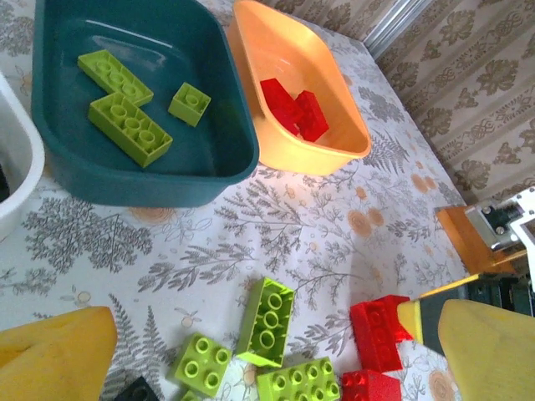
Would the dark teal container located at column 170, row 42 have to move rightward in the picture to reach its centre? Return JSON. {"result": "yes"}
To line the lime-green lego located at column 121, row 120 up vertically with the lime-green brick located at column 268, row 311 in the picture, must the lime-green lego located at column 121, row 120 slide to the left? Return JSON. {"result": "no"}
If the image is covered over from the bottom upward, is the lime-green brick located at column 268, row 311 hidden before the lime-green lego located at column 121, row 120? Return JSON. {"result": "yes"}
